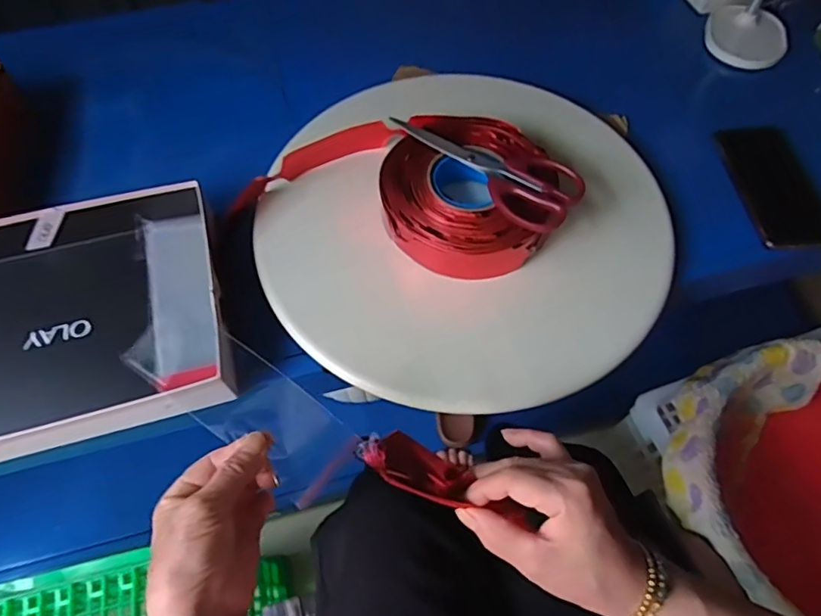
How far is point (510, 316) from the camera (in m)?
0.521
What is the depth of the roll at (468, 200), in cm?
52.0
